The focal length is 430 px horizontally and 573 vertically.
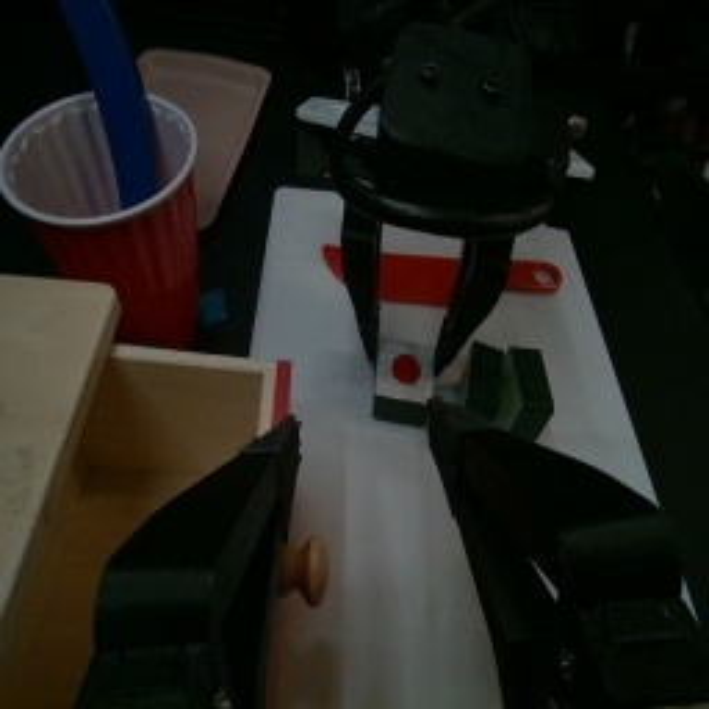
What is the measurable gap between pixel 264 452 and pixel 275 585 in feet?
0.086

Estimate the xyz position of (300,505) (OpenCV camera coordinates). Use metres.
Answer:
(-0.030, 0.059, 0.228)

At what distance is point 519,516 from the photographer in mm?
87

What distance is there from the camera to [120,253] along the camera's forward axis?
7.79 inches

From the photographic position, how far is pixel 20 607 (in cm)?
12.1

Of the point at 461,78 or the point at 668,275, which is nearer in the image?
the point at 461,78

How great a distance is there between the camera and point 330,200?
1.140ft

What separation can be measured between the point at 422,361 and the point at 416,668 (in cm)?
12.2

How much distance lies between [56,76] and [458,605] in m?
0.498

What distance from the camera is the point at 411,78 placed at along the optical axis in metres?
0.153

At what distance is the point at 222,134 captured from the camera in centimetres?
38.0

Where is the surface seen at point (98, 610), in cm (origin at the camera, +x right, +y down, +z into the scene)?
(-4.2, 3.1, 6.9)

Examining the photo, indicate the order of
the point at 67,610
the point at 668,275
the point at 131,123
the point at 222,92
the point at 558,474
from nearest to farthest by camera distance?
the point at 558,474
the point at 67,610
the point at 131,123
the point at 668,275
the point at 222,92

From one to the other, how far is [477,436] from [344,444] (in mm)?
142

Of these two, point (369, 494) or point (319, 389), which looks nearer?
point (369, 494)

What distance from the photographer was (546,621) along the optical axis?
0.330 ft

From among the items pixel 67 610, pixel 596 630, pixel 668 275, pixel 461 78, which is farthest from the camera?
pixel 668 275

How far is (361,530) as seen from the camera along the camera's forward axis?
22.4 centimetres

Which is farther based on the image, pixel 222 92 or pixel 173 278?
pixel 222 92

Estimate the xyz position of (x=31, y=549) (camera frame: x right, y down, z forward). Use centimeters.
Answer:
(-9.5, 4.2, 12.4)

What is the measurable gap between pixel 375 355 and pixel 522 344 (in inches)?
4.32

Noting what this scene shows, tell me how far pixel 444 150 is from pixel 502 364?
12.0cm

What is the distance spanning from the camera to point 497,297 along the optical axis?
0.697ft
